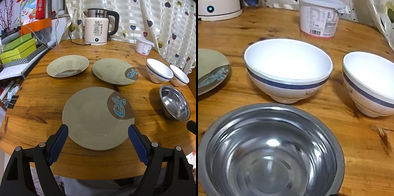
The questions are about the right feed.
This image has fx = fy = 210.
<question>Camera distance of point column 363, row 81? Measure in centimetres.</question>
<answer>~31.4 centimetres</answer>
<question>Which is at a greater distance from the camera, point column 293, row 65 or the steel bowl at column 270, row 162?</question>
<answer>point column 293, row 65</answer>
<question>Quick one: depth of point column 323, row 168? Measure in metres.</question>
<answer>~0.190 metres</answer>
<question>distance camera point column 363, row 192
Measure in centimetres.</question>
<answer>~20.3 centimetres</answer>
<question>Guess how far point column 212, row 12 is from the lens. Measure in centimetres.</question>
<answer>~52.3 centimetres</answer>
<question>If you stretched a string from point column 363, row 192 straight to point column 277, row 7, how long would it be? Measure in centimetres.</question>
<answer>~63.6 centimetres</answer>
